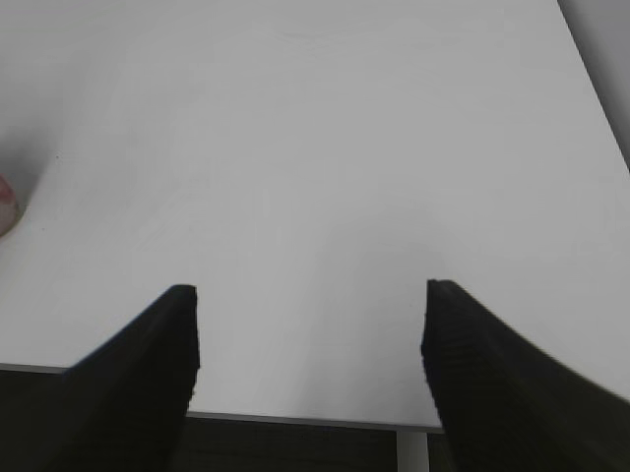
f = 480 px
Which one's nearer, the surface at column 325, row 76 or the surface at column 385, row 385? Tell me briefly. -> The surface at column 385, row 385 is closer.
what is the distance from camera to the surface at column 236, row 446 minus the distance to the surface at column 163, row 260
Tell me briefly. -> Estimated 0.545 m.
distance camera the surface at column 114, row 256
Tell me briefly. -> Its depth is about 0.406 m.
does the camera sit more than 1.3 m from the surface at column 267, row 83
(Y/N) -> N
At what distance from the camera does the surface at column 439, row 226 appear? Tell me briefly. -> Roughly 0.418 m from the viewpoint.
